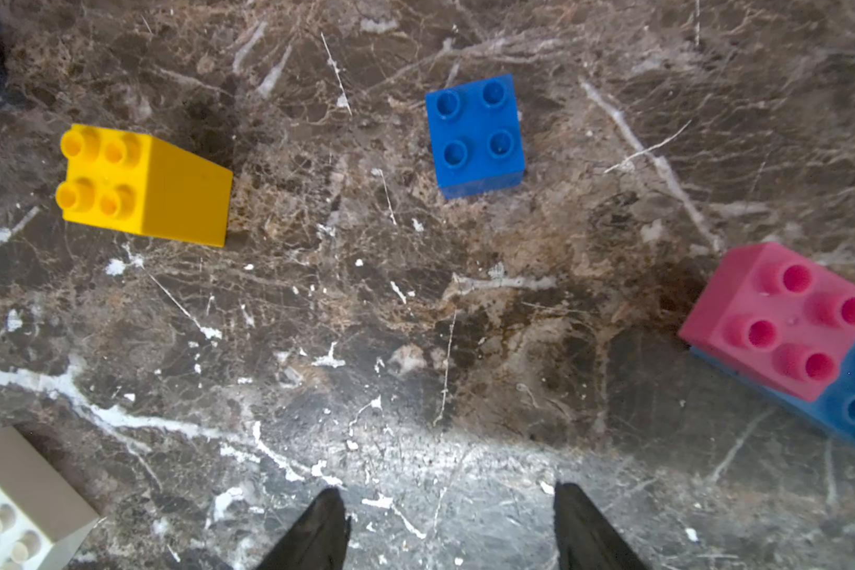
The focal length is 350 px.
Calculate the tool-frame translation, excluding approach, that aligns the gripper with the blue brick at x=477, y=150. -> Right 0.3 in, up 3.1 in.
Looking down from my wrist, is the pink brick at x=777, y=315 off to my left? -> No.
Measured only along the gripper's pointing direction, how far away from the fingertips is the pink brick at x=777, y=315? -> 1.0 in.
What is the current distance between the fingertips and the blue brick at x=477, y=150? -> 4.2 in.
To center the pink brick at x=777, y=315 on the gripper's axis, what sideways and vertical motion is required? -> Right 3.6 in, up 1.6 in.
